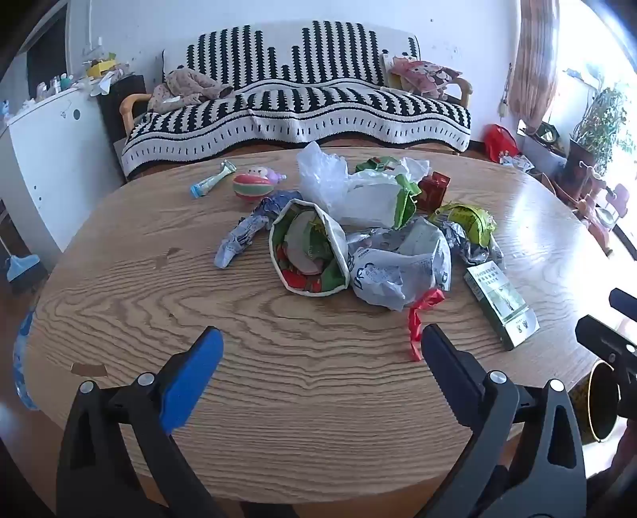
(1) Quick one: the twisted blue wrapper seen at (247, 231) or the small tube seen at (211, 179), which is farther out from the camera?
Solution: small tube
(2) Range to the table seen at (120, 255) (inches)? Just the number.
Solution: 10.5
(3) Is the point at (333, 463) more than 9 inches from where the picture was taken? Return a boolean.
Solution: False
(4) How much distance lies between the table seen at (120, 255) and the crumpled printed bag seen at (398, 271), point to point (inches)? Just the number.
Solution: 14.2
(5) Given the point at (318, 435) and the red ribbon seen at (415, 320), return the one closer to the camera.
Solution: point at (318, 435)
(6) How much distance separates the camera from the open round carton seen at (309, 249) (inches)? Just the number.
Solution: 8.8
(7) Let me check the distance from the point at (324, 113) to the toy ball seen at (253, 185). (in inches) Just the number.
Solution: 28.0
